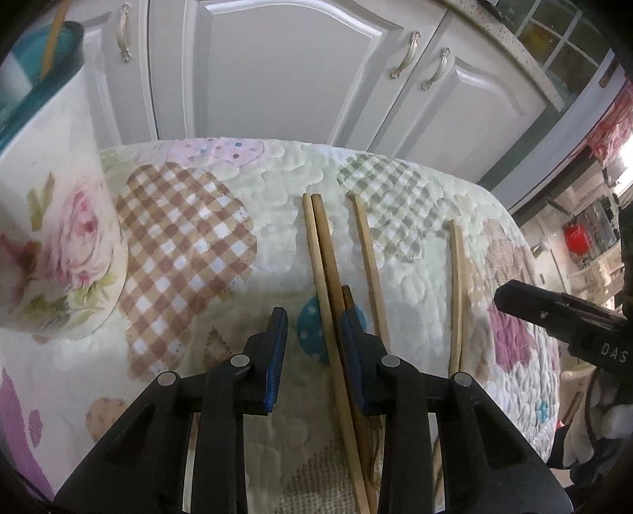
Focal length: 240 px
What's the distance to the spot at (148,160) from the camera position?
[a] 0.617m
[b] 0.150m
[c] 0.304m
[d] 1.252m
b
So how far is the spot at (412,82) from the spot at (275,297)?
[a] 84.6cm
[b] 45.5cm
b
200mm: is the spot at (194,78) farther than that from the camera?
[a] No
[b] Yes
b
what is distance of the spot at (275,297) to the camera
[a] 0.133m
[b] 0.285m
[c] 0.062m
a
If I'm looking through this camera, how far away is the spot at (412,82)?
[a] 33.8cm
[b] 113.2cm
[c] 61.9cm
a
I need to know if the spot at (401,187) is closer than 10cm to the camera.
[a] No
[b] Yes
a
